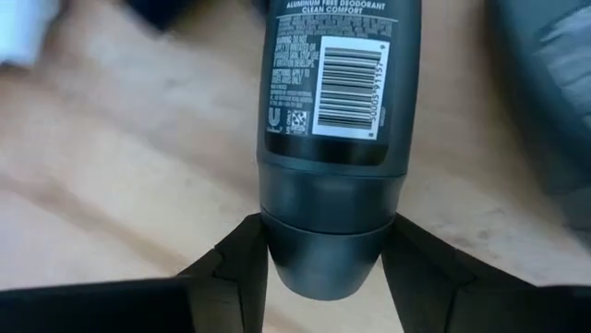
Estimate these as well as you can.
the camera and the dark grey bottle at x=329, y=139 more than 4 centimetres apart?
yes
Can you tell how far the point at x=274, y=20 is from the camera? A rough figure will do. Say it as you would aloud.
eight centimetres
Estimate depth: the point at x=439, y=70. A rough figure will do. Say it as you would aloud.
eleven centimetres
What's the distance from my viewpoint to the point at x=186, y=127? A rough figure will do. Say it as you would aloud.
twelve centimetres
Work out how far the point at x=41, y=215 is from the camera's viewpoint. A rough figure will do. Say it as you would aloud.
fourteen centimetres
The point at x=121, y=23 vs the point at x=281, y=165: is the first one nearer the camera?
no
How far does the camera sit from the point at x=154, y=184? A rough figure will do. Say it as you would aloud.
thirteen centimetres
